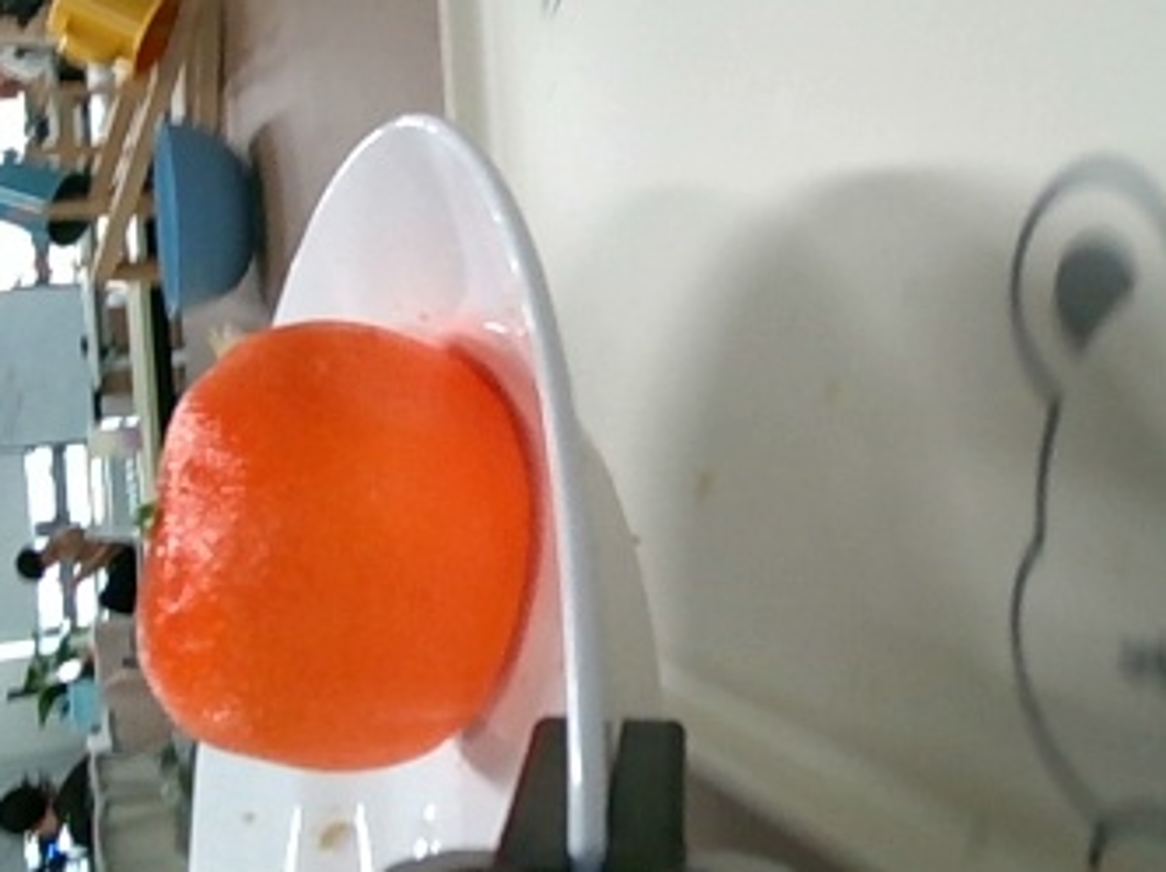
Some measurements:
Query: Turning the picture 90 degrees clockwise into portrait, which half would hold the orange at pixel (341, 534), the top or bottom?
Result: top
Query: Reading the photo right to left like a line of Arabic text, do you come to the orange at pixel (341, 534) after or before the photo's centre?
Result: after
